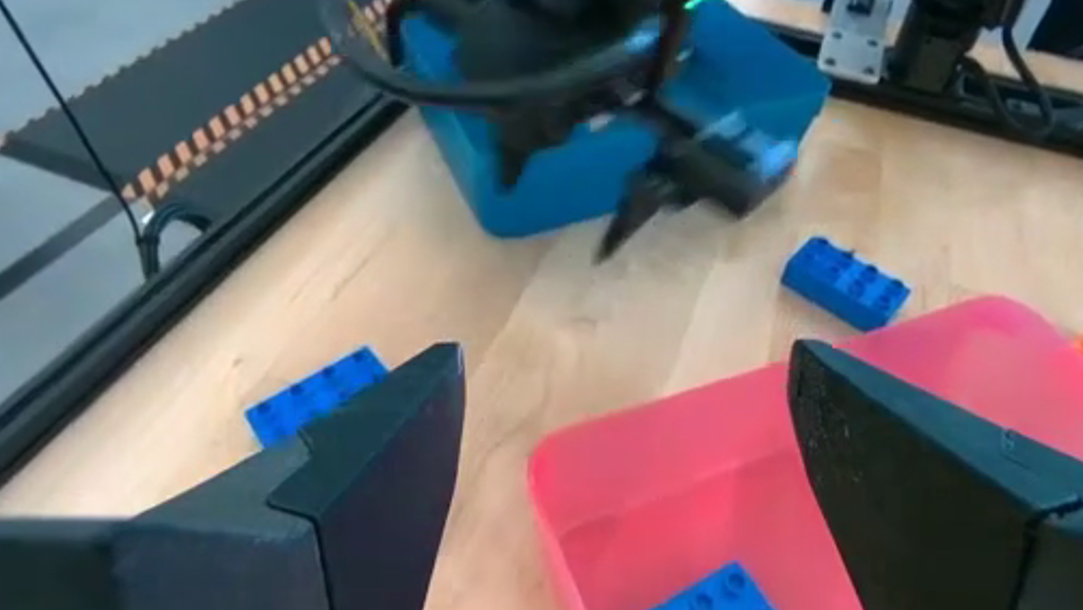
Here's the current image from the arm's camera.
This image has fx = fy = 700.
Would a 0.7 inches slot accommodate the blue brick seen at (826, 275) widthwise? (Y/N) N.
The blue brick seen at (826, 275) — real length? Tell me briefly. 2.4 inches.
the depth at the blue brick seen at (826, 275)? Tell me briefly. About 15.7 inches.
